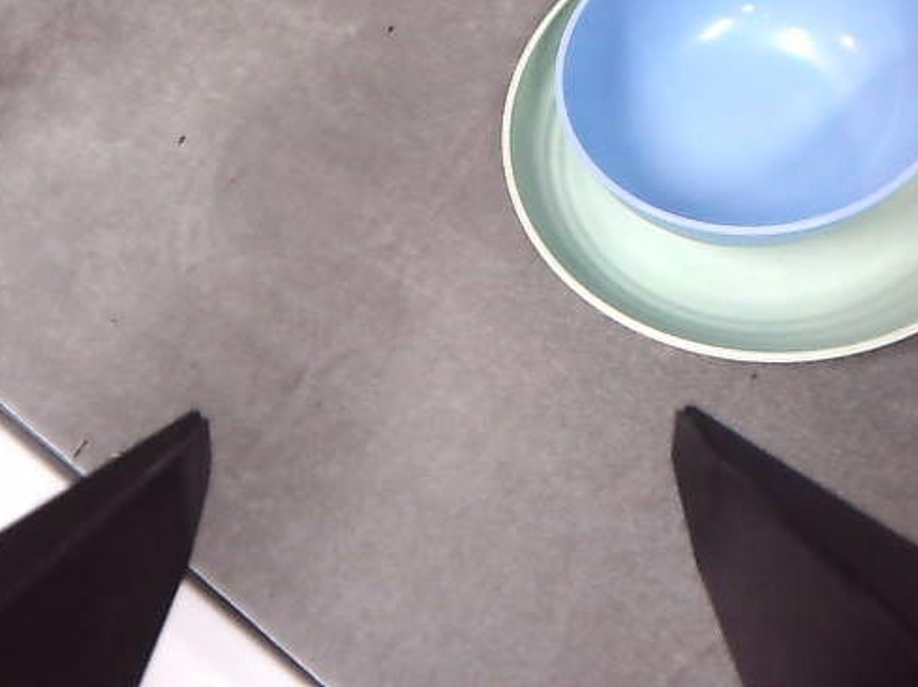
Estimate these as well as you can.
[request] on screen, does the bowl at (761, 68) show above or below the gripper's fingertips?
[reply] In the frame, the bowl at (761, 68) is above the gripper's fingertips.
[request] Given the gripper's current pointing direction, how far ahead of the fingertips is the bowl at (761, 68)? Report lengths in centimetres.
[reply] Looks like 25.5 cm.
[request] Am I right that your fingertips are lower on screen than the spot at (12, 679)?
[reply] No.
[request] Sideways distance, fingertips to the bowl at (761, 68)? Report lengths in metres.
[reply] Close to 0.135 m to the right.
